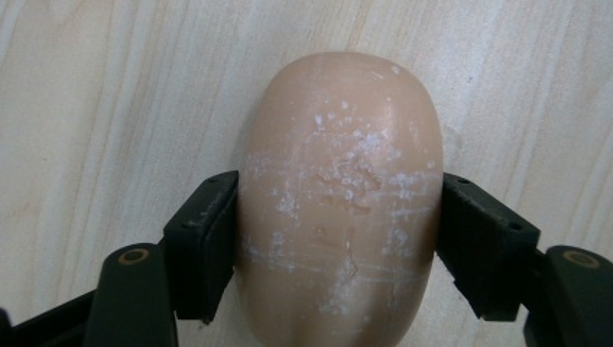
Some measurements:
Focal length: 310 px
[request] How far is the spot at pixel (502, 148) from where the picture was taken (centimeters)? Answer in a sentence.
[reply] The spot at pixel (502, 148) has a depth from the camera of 10.6 cm.
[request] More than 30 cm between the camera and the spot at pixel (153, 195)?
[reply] no
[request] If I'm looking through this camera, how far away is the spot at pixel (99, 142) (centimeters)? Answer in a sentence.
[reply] The image puts the spot at pixel (99, 142) at a depth of 10.8 cm.
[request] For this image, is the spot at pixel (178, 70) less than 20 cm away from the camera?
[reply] yes
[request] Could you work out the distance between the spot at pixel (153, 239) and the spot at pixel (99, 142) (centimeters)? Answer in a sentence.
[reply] The vector from the spot at pixel (153, 239) to the spot at pixel (99, 142) has a length of 3.9 cm.
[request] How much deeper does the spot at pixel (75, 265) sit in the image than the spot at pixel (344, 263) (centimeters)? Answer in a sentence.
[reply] The depth of the spot at pixel (75, 265) exceeds that of the spot at pixel (344, 263) by 4.0 cm.
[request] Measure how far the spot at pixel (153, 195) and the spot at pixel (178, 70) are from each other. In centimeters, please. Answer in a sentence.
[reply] Taking depth into account, the spot at pixel (153, 195) and the spot at pixel (178, 70) are 4.4 cm apart.
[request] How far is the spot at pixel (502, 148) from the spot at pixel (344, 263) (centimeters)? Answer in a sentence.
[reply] The straight-line distance between the spot at pixel (502, 148) and the spot at pixel (344, 263) is 7.4 cm.
